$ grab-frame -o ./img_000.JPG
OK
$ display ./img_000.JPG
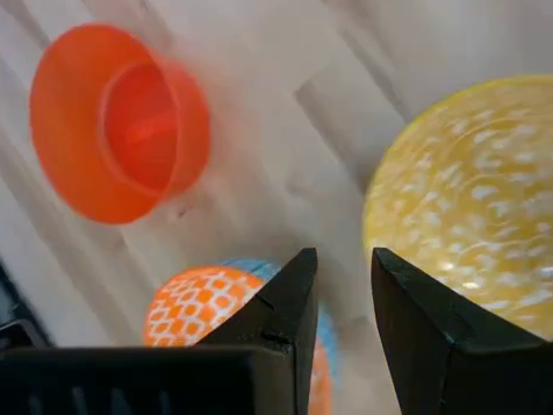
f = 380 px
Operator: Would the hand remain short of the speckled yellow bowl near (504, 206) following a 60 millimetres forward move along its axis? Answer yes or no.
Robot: Yes.
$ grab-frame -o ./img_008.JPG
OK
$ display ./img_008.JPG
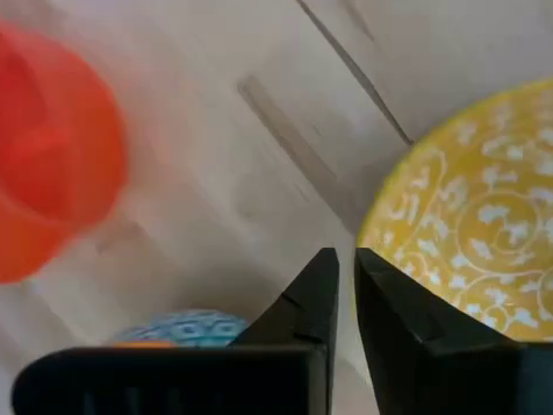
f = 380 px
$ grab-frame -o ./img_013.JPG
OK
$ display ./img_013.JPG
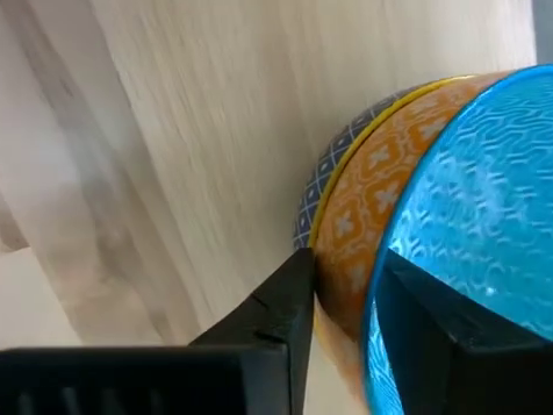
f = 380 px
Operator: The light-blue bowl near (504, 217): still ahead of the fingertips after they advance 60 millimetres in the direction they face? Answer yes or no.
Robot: No.
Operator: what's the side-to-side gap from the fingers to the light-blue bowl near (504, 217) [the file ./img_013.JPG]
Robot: 66 millimetres right.
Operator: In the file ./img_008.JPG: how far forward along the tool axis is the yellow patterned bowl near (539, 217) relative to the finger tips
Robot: 40 millimetres.
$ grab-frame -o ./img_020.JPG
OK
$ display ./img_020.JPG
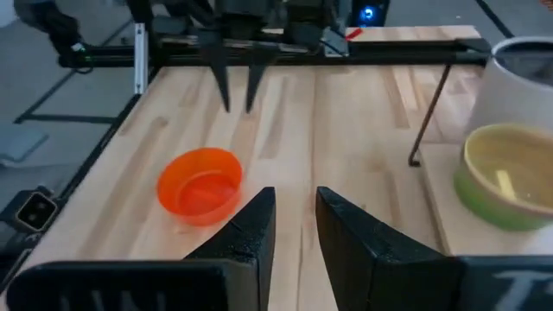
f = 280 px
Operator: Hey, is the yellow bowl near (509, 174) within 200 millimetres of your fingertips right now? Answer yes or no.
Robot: No.
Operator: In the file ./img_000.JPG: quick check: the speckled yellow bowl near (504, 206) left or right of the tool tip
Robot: Right.
